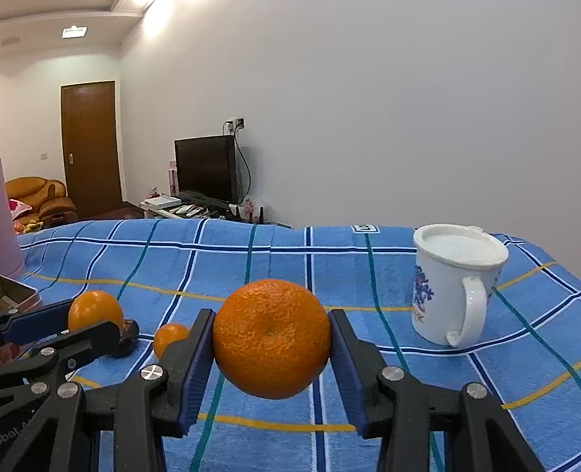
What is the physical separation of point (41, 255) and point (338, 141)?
1290mm

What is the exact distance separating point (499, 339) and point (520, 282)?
96 millimetres

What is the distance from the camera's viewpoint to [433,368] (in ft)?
0.70

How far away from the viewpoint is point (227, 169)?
5.893 feet

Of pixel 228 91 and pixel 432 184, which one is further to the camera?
pixel 228 91

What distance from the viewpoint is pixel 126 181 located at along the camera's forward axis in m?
3.83

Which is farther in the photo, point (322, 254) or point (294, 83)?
point (294, 83)

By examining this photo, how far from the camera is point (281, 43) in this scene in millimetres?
1428

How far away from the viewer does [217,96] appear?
1921 millimetres

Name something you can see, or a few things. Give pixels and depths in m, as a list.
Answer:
- TV (206, 169): 1.961 m
- white mug (454, 282): 0.219 m
- door (90, 146): 3.431 m

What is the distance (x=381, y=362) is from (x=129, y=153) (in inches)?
167.95

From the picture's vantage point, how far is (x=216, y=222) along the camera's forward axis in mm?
410

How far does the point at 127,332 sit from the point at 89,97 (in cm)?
460.0

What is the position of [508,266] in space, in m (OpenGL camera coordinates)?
(0.284, -0.037, -0.303)

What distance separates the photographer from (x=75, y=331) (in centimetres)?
11.0

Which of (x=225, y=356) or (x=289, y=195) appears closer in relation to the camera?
(x=225, y=356)

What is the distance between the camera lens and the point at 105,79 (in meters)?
3.30

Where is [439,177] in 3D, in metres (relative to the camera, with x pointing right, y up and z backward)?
(0.607, 0.238, -1.071)
